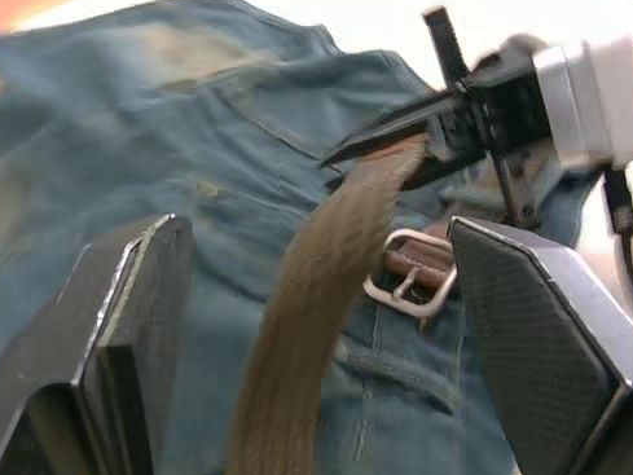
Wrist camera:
* **the spot at 158,373 camera distance:** 2.7 inches
* **range the spot at 240,153 to the spot at 158,373:** 11.9 inches
* **the spot at 146,303 camera depth:** 2.6 inches
* **the spot at 559,306 camera distance:** 2.7 inches
* **depth diff the spot at 290,45 - the spot at 412,465:** 11.4 inches
* **camera depth of the spot at 58,86:** 15.8 inches
